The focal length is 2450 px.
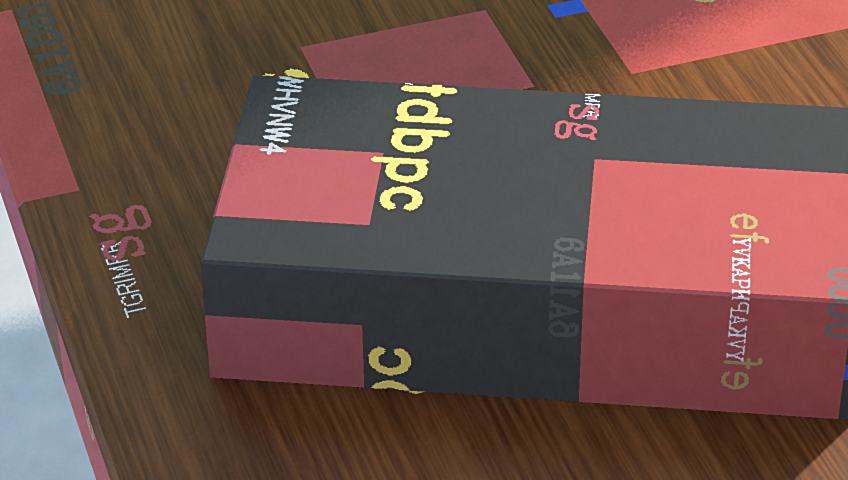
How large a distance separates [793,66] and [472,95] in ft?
0.443

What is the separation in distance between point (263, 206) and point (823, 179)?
0.155 m

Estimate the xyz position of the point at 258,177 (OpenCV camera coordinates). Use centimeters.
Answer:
(-4.6, -1.7, 68.1)

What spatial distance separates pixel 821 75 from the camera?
78.9cm

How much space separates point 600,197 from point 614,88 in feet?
0.389

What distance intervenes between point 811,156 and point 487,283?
0.105m

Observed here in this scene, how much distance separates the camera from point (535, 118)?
0.701 m

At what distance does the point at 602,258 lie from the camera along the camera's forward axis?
2.139ft

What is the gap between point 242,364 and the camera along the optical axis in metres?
0.675

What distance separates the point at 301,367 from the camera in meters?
0.673

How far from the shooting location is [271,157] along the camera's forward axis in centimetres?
68.8

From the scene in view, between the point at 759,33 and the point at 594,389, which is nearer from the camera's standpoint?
the point at 594,389

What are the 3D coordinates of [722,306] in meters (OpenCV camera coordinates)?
(0.078, 0.017, 0.643)

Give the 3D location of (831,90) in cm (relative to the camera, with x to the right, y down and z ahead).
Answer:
(13.0, -4.8, 78.2)

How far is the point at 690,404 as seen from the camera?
0.667m

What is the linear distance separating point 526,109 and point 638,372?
0.293 ft

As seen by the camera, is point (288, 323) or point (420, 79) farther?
point (420, 79)

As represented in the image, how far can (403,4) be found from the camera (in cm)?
82.2

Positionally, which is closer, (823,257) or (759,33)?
(823,257)

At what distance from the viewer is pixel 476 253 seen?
25.76 inches

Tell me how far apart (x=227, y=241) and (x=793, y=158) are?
0.525 feet
